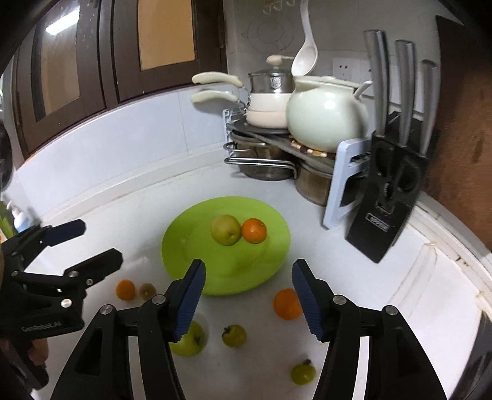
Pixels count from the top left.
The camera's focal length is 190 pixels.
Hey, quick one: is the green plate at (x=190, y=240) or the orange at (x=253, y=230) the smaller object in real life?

The orange

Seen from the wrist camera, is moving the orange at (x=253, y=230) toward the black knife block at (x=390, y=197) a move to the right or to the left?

Right

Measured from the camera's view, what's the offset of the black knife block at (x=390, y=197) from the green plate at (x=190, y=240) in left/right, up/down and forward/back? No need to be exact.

Right 12 in, up 3 in and back 5 in

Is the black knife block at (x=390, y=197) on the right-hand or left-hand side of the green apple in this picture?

Right

